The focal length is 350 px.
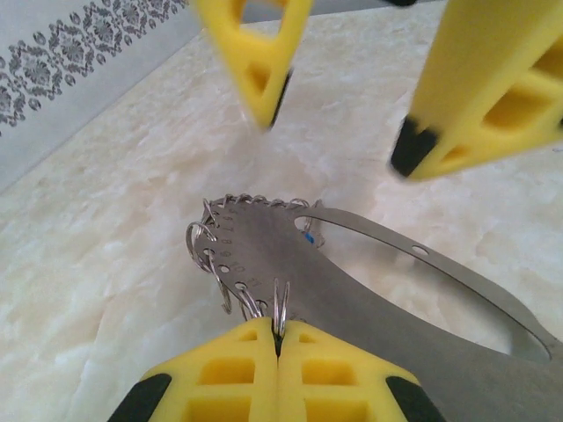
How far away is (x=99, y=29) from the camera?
1.619 ft

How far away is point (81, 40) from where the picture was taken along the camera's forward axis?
18.67 inches

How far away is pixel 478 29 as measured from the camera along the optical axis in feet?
0.250

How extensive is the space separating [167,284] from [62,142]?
0.333 metres

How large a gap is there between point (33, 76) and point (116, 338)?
0.392 metres

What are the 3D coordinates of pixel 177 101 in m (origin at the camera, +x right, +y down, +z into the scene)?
(-0.121, -0.138, 0.424)

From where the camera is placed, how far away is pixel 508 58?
0.066m

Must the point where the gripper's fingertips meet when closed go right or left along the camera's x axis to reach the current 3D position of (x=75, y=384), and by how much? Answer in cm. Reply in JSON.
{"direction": "left", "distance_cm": 11.5}

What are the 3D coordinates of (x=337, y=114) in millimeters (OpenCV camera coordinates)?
(56, -89, 311)

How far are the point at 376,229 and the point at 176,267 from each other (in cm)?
13.4

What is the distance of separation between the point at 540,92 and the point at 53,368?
0.260 metres

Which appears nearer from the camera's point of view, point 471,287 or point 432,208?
point 471,287

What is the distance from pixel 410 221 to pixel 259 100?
0.531ft

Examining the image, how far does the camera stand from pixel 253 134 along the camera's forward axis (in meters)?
0.326

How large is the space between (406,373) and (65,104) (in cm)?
53.8

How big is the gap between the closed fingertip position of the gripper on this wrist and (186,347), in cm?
11.8

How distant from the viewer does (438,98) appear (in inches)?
3.38

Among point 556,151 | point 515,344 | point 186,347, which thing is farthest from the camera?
point 556,151

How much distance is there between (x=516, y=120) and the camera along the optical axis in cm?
7.5

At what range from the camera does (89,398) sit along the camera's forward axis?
0.613ft

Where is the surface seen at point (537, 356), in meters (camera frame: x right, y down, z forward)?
(0.110, 0.060, 0.144)

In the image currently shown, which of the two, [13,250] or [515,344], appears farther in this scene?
[13,250]

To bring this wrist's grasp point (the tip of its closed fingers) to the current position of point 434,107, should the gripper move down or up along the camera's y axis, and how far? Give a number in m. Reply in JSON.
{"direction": "up", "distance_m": 0.061}

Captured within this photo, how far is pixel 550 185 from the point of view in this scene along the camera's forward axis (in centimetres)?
20.1

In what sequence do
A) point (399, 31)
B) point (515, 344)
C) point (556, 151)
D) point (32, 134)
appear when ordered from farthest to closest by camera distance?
point (32, 134) → point (399, 31) → point (556, 151) → point (515, 344)

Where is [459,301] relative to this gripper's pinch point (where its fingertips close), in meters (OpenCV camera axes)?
(0.090, 0.009, 0.076)

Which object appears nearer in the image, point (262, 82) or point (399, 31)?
point (262, 82)
